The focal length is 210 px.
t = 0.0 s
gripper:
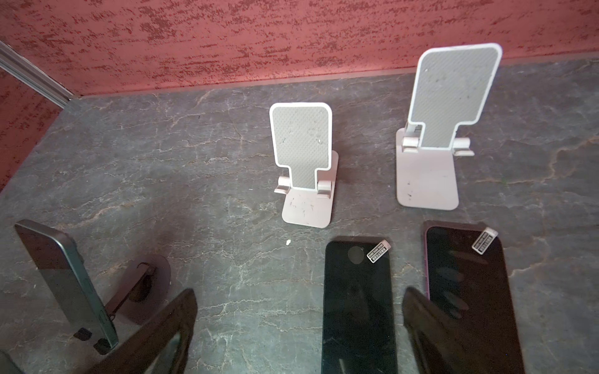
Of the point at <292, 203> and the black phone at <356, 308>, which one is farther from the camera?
point at <292, 203>
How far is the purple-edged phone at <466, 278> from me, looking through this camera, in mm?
213
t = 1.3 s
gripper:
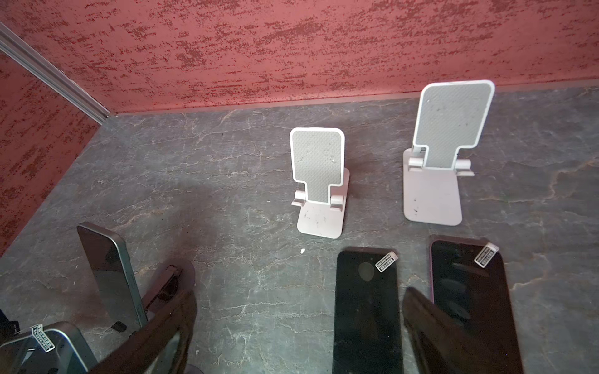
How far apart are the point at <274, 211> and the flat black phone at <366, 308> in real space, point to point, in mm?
179
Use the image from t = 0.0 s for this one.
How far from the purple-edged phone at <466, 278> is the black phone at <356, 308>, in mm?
114
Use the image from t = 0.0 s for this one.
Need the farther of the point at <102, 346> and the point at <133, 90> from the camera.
point at <133, 90>
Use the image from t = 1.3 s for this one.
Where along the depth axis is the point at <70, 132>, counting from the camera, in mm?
604
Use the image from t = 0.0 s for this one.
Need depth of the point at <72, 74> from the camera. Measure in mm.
526
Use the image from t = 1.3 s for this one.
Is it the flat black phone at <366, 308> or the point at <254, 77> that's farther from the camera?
point at <254, 77>
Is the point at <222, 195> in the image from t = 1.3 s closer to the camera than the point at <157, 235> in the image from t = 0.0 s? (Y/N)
N
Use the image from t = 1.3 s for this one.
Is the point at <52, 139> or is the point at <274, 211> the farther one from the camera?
point at <52, 139>
